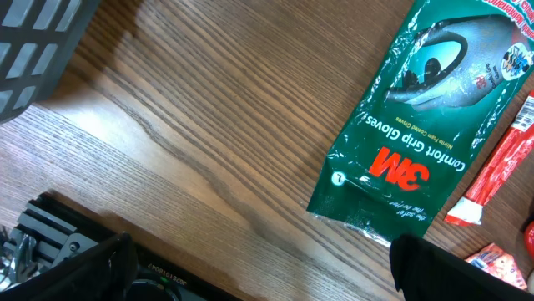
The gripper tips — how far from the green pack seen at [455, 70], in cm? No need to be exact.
24 cm in a straight line.
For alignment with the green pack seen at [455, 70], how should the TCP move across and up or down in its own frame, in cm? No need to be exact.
Shift 17 cm right and 3 cm up.
